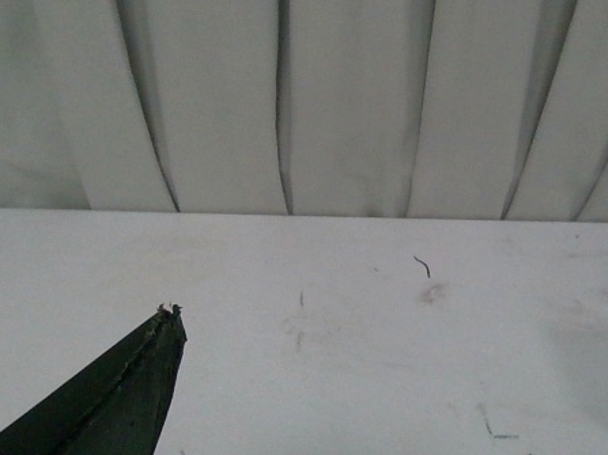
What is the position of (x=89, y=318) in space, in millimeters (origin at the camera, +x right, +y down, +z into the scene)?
(-185, 78, 486)

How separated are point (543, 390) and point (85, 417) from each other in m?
0.410

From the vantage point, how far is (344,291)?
50.8 cm

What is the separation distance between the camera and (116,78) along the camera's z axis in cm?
50.3

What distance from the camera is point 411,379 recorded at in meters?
0.422

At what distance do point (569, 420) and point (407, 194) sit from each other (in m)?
0.278

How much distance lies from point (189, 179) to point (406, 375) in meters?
0.304

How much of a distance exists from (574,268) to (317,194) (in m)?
0.276

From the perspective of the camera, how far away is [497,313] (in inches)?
18.94

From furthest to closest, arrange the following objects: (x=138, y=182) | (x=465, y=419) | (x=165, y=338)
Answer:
(x=138, y=182)
(x=465, y=419)
(x=165, y=338)

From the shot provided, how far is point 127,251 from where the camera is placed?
561 millimetres

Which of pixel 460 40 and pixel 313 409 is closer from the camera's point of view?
pixel 313 409

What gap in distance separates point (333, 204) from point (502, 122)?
0.647ft

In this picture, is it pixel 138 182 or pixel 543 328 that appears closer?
pixel 543 328

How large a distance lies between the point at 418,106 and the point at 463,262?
162mm

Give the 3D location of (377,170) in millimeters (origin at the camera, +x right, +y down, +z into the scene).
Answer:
(77, -60, 561)

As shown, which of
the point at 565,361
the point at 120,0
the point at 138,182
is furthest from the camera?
the point at 138,182

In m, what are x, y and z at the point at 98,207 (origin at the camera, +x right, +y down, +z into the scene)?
(-0.227, -0.023, 0.620)

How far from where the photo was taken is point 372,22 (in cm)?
45.6

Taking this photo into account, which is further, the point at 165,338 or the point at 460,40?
the point at 460,40

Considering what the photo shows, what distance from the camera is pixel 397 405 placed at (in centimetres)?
40.2

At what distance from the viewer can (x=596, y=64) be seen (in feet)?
1.538

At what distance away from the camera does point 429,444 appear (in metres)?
0.374
